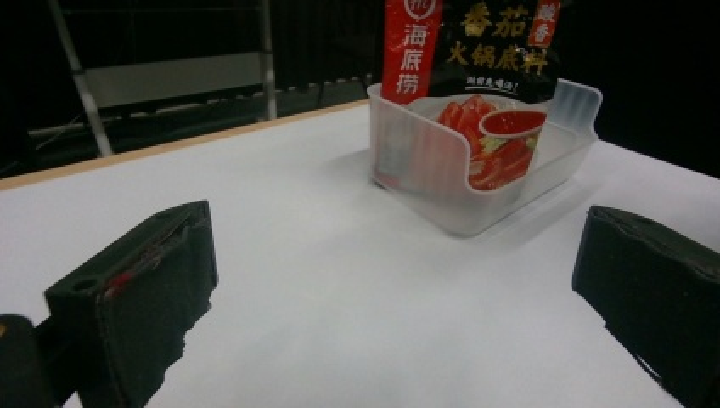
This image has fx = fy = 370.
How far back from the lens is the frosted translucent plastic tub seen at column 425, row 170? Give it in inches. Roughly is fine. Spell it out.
Twelve inches.
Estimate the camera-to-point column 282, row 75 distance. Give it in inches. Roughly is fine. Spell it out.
Ninety-seven inches.
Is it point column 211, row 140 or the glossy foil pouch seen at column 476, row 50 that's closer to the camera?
The glossy foil pouch seen at column 476, row 50.
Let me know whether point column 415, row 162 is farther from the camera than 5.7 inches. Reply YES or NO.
YES.
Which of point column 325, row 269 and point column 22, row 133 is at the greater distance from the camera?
Point column 22, row 133.
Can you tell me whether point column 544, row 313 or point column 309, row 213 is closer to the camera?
Point column 544, row 313.
